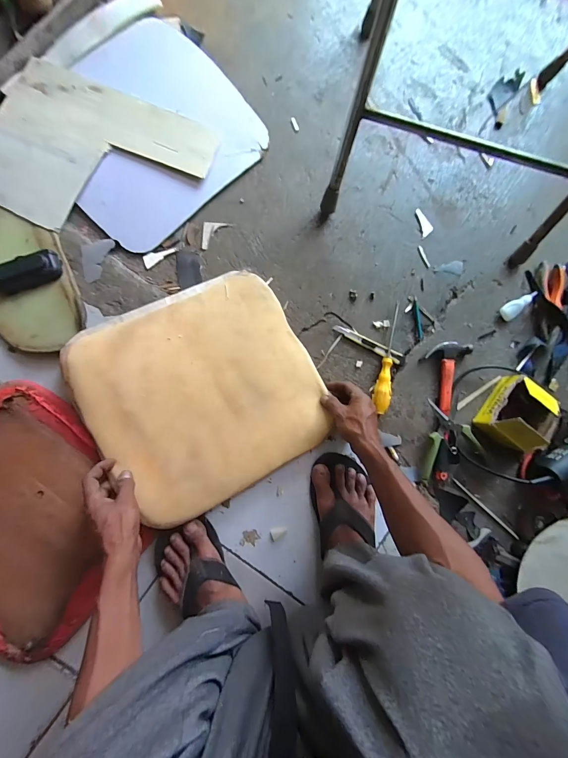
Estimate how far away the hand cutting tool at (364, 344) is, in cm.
61.0
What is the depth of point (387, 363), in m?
0.589
